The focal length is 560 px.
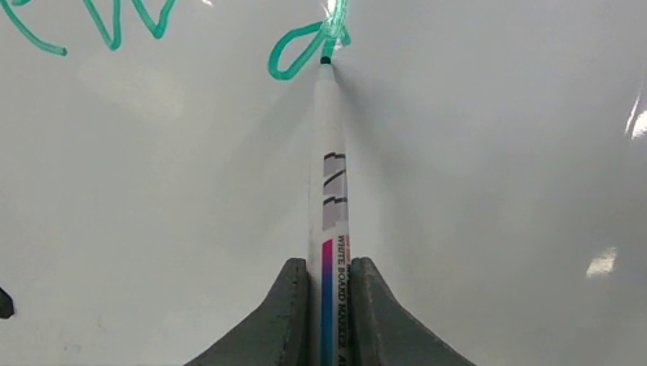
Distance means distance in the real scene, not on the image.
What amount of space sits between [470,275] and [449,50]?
0.267ft

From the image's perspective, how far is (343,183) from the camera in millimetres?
141

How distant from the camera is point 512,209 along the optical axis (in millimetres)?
184

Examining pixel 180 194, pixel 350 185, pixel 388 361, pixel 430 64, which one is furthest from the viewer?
pixel 180 194

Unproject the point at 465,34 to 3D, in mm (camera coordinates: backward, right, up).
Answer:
(-163, 41, 43)

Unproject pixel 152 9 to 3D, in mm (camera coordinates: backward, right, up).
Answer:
(-188, -56, 57)

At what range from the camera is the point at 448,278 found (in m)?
0.203

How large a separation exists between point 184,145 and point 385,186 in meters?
0.076

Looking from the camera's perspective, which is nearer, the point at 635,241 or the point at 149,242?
the point at 635,241

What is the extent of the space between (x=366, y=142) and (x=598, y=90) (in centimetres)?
7.1

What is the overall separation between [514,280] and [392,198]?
5.3 cm

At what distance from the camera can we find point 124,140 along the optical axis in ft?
0.711

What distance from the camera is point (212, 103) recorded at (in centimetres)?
19.8

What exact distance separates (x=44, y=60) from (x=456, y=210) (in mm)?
158

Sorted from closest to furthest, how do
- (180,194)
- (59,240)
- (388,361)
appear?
1. (388,361)
2. (180,194)
3. (59,240)

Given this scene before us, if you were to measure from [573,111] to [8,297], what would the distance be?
0.272 meters

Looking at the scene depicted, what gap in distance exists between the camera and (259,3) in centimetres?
17.7

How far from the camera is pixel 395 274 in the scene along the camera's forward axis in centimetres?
20.9

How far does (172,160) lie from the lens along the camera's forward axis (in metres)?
0.215

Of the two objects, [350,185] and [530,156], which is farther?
[350,185]

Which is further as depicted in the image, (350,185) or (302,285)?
(350,185)

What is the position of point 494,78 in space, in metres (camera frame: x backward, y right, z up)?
(-0.166, 0.051, 0.031)

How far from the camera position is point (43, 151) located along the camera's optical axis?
23.1 cm
